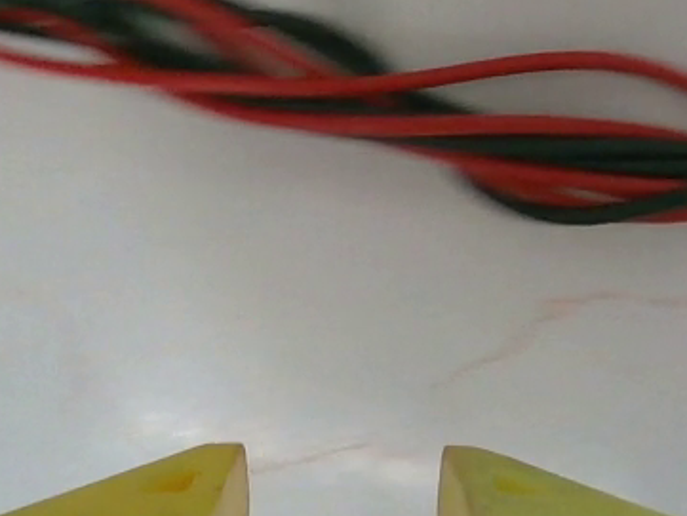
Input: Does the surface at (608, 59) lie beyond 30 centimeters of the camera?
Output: no
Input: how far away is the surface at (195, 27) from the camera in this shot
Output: ~14.5 centimeters
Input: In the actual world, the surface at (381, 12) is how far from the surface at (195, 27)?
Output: ~3.7 centimeters
